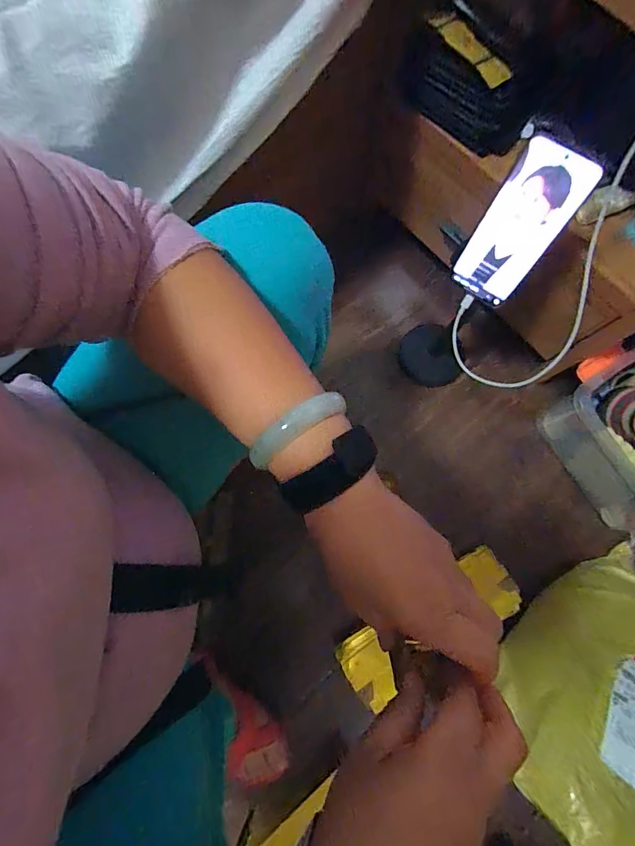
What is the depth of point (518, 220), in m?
0.417
